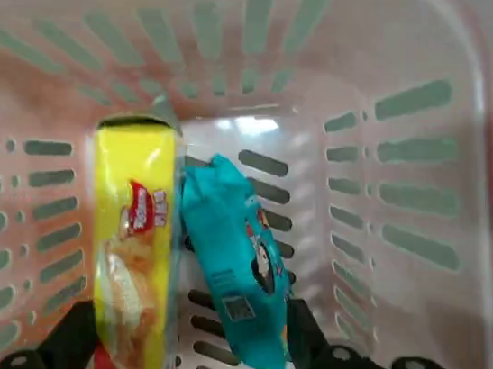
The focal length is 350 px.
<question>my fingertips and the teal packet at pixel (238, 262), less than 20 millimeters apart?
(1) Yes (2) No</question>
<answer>(2) No</answer>
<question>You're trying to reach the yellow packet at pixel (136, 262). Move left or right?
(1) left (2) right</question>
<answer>(1) left</answer>
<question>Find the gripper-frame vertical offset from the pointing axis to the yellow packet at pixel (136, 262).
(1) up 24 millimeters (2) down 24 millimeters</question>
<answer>(1) up 24 millimeters</answer>
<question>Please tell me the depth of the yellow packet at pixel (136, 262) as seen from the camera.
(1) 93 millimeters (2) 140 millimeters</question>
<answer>(2) 140 millimeters</answer>
